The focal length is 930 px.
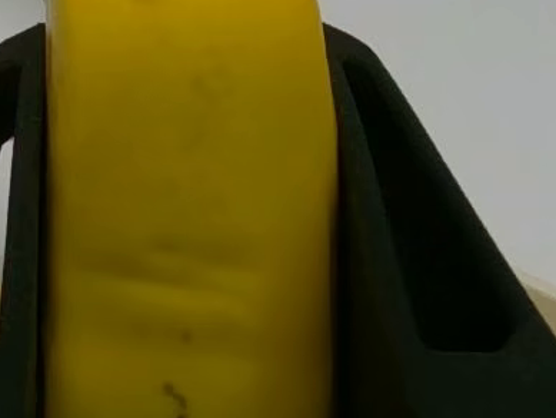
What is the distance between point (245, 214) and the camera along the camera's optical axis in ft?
0.28

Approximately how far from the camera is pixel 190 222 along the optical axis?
84mm

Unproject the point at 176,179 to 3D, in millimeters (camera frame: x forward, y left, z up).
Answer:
(83, 9, 3)

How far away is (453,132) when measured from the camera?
347mm

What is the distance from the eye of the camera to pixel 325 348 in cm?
9.2

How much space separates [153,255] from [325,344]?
1.9cm

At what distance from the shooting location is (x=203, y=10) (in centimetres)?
8.0

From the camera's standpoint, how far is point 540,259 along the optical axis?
0.33 m

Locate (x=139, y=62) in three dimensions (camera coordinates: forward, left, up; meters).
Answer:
(0.080, 0.012, 0.013)

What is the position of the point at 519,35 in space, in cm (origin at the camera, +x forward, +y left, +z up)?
(37.0, -8.9, 6.7)

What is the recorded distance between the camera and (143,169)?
8.2cm

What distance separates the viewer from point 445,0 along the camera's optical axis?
0.37 metres

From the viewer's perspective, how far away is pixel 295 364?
90 millimetres
